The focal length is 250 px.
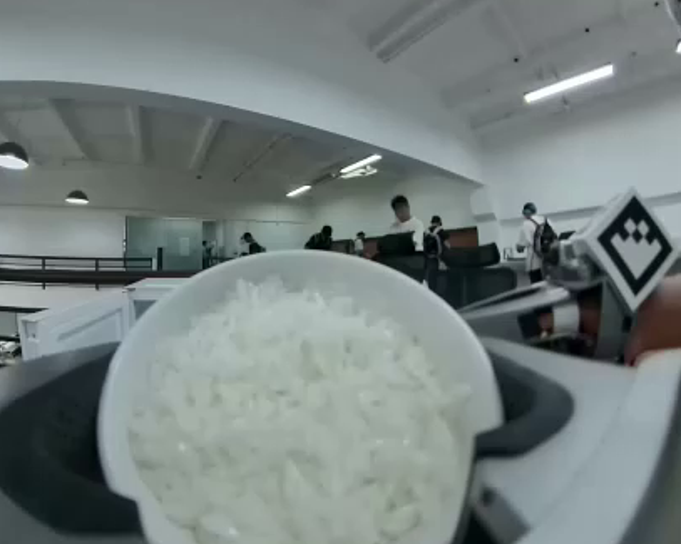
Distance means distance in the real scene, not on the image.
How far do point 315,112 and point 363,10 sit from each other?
1.54 meters

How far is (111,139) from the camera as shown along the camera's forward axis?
337.3 cm

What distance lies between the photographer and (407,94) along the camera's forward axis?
2.77m

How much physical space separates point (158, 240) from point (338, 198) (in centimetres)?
488.5

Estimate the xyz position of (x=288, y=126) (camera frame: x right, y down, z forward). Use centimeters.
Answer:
(-40.2, -119.7, 182.0)

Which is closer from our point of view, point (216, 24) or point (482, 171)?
point (216, 24)

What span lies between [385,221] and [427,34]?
4025 mm

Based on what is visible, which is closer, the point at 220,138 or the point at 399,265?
the point at 399,265

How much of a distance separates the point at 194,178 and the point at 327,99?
5.18 meters

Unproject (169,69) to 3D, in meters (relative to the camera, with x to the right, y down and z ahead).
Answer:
(-1.120, -1.340, 1.095)

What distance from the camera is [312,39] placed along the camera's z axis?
5.974ft

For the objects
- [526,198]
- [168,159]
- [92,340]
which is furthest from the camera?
[168,159]

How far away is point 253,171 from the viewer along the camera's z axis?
225.33 inches

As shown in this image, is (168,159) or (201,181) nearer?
(168,159)

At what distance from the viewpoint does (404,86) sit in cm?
273.9

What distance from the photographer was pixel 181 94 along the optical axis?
46.55 inches

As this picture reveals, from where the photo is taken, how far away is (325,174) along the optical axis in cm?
567.8

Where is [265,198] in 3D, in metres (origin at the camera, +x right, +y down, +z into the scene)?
(-1.897, -1.853, 6.009)

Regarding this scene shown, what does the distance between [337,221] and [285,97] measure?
4797 millimetres

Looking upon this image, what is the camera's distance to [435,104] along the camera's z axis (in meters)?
3.21

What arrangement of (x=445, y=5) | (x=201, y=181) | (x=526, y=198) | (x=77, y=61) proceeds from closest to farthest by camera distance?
(x=77, y=61), (x=445, y=5), (x=526, y=198), (x=201, y=181)

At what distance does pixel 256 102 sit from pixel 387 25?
2.06 m

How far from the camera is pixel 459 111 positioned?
3.71 metres
